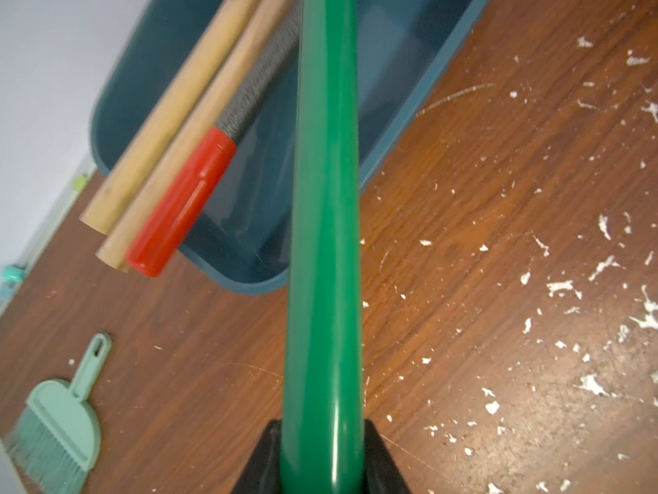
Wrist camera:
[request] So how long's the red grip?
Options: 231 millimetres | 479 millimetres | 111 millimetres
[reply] 111 millimetres
